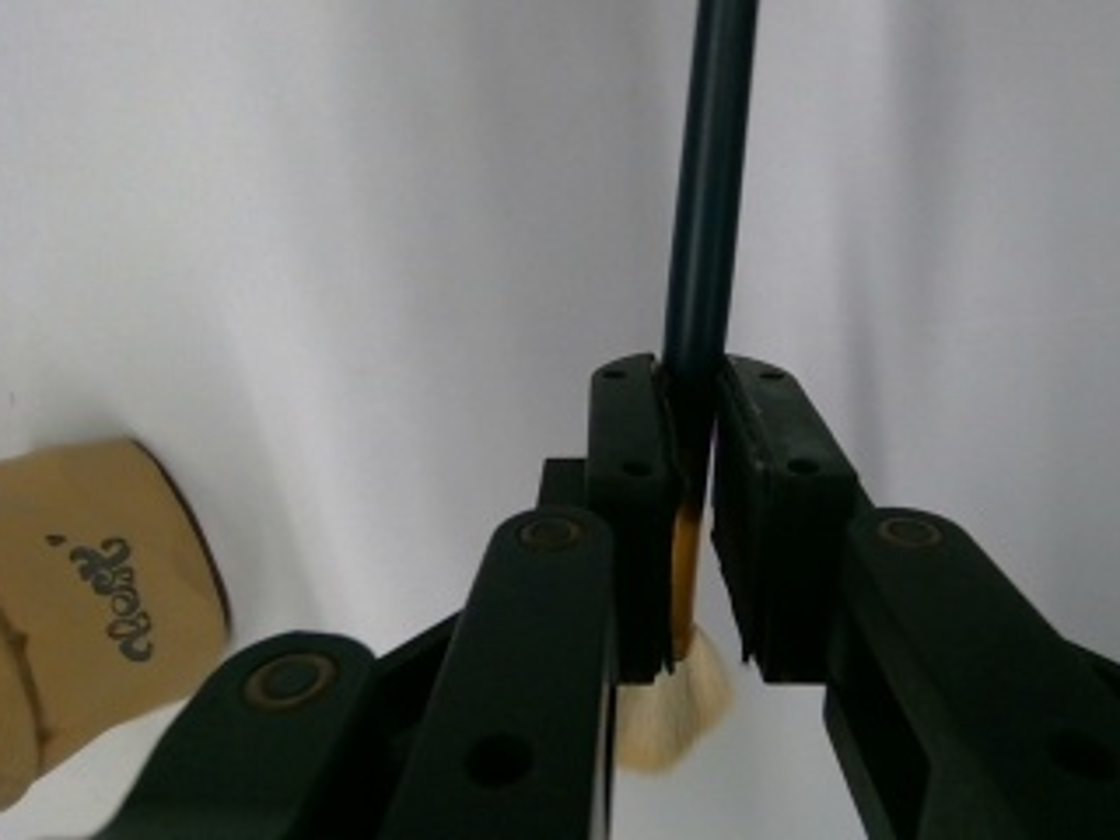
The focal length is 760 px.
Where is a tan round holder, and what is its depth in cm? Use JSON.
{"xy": [47, 596], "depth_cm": 17.1}
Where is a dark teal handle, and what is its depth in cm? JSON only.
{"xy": [708, 211], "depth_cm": 8.7}
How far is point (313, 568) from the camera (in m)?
0.213
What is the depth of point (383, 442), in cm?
19.6
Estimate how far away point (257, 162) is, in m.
0.179
